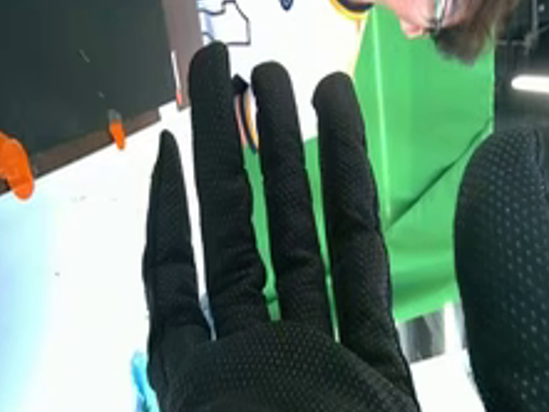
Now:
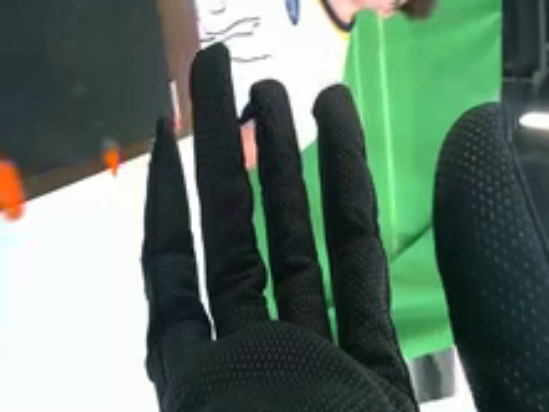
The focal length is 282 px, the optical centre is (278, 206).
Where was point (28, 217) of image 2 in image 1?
[40, 194]
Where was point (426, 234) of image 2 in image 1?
[423, 198]
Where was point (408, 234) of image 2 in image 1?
[404, 198]
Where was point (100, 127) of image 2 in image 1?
[105, 100]
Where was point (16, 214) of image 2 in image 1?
[28, 191]
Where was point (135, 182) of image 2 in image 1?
[141, 155]
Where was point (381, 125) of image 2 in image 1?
[376, 91]
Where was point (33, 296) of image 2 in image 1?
[48, 274]
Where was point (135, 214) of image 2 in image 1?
[142, 188]
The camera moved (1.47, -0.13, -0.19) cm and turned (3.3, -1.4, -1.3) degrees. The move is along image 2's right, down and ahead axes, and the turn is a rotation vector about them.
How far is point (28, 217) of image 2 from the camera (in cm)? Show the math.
Match in image 1: (40, 194)
Lens distortion: small
Corrected for the turn = (40, 194) rotated by (-3.3, 1.4, 1.3) degrees = (52, 205)
Parallax in x = 52 − 28 = 24 px
Pixels from centre = 52 − 278 = -226 px
Depth = (focal length × move right − pixels from centre × move ahead) / parallax = (282 × 1.47 − (-226) × (-0.19)) / 24 = (414.54 − 42.94) / 24 = 371.6 / 24 = 15.5 cm
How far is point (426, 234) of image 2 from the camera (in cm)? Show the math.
Match in image 1: (423, 198)
Lens distortion: small, but non-square pixels can throw off triangulation
Depth by eye ≈ 148.5 cm
